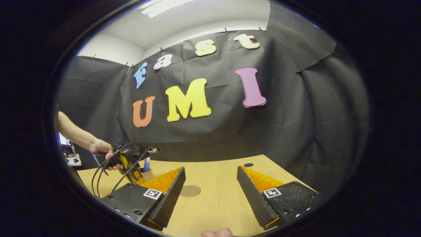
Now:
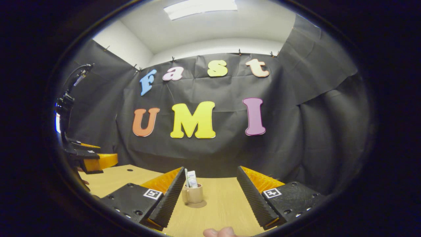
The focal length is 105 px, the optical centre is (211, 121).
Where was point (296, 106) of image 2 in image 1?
[297, 74]
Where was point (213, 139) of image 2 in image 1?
[209, 116]
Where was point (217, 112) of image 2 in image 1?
[210, 87]
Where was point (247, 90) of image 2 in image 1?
[239, 62]
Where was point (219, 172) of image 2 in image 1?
[221, 152]
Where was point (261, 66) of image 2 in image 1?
[251, 39]
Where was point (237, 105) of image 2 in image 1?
[231, 77]
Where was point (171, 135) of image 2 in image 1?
[168, 119]
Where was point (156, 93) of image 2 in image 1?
[150, 83]
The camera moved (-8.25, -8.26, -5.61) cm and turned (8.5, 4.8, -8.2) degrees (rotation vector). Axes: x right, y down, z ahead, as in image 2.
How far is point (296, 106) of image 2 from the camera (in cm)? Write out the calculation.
Same point in image 1: (297, 74)
Lens distortion: too large to triangulate
Depth ≈ 65.5 cm
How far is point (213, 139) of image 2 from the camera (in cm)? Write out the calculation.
Same point in image 1: (209, 116)
Lens distortion: small
Corrected for the turn = (209, 116) rotated by (-8.5, -4.8, 8.2) degrees = (200, 131)
Disparity in x = 200 − 213 = -13 px
Pixels from centre = 200 − 211 = -11 px
Depth = (focal length × move right − pixels from centre × move ahead) ÷ disparity = (105 × (-8.25) − (-11) × (-5.61)) ÷ (-13) = (-866.25 − 61.71) ÷ (-13) = -927.96 ÷ (-13) = 71.4 cm
